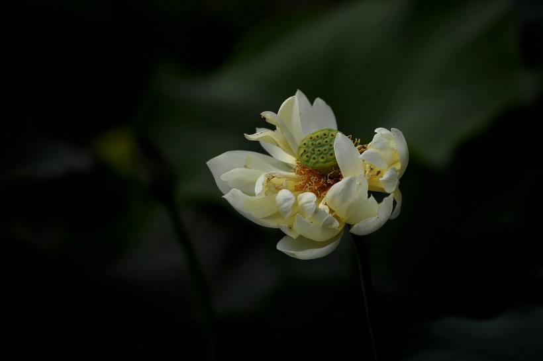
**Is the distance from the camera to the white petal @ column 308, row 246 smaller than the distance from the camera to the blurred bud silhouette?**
yes

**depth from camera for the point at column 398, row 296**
The depth is 1.45 m.

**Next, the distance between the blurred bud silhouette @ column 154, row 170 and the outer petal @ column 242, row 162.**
I get 0.28 m.

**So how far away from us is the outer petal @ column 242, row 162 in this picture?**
That's 0.87 m.

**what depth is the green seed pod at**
The camera is 0.83 m from the green seed pod.

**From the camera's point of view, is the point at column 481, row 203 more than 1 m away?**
yes

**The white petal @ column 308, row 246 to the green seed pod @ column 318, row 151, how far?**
I get 0.10 m.

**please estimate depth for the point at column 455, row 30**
That's 1.51 m.

